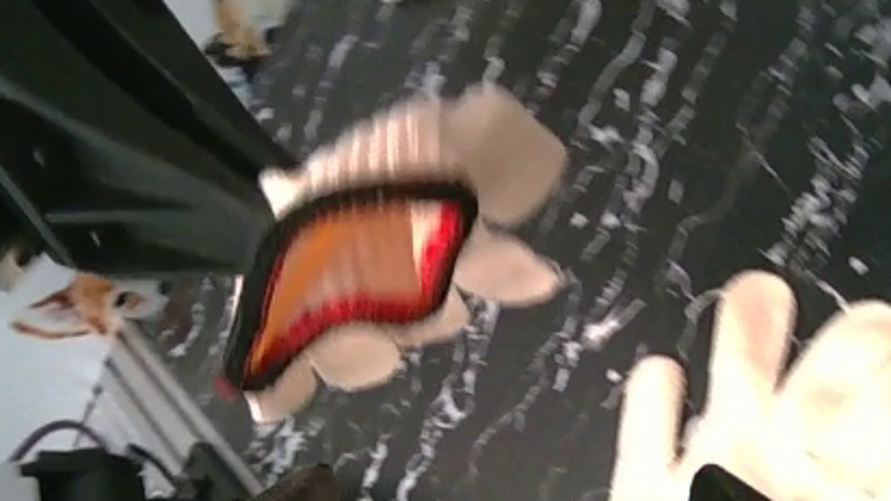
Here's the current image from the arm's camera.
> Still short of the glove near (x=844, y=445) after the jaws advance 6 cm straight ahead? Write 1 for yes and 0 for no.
1
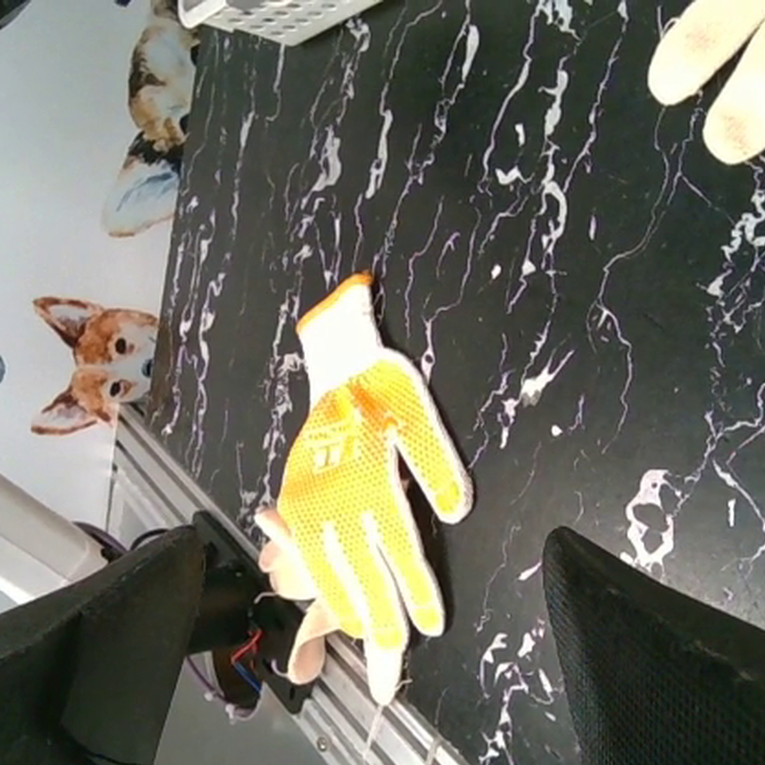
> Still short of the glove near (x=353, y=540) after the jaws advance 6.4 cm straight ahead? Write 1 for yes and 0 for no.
1
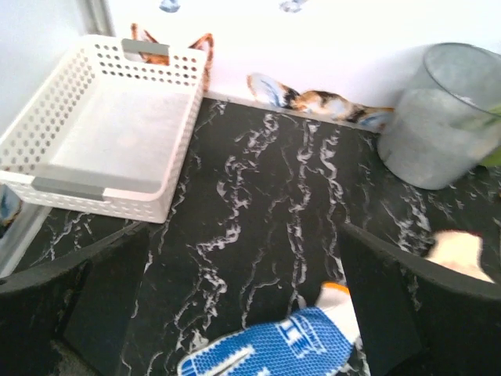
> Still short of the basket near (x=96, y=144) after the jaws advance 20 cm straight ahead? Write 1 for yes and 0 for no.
1
